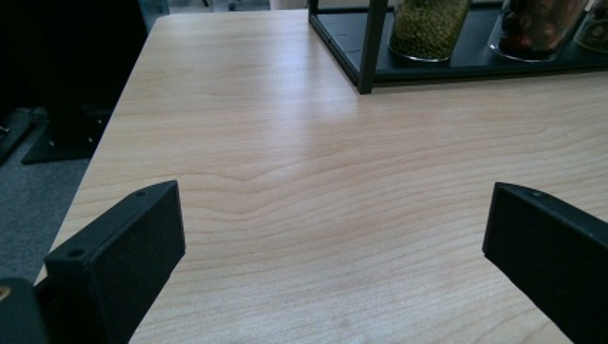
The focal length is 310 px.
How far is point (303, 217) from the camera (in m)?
0.16
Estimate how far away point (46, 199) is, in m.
1.03
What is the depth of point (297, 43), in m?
0.35
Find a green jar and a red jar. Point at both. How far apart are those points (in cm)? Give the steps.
Green jar: at (429, 27), depth ≈ 27.5 cm
Red jar: at (538, 27), depth ≈ 28.4 cm
Gap across the image ≈ 10.4 cm
Depth gap = 28.4 - 27.5 = 0.9 cm
Total distance = √(gap across the image² + depth gap²) = √(10.4² + 0.9²) = 10.4 cm
